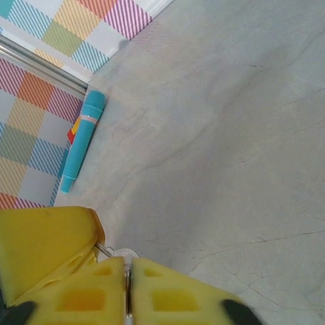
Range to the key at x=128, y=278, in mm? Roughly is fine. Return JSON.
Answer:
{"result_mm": 81}
